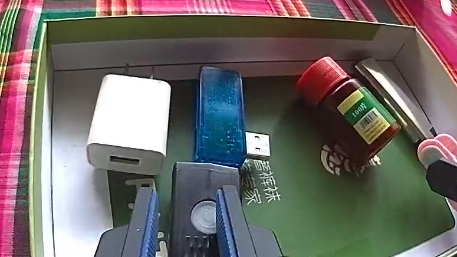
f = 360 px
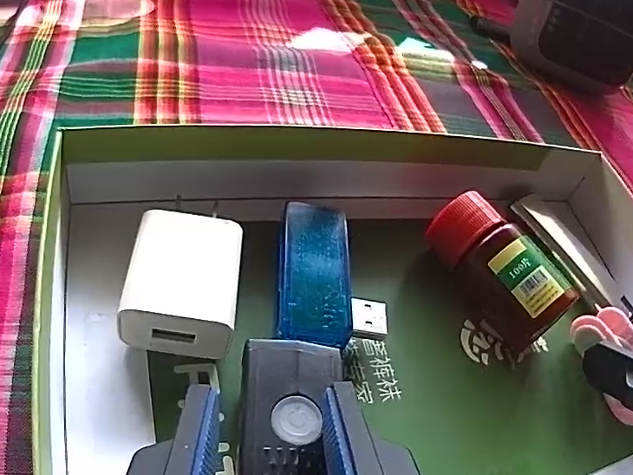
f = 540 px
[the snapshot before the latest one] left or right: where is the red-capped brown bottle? Right.
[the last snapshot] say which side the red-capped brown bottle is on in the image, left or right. Right.
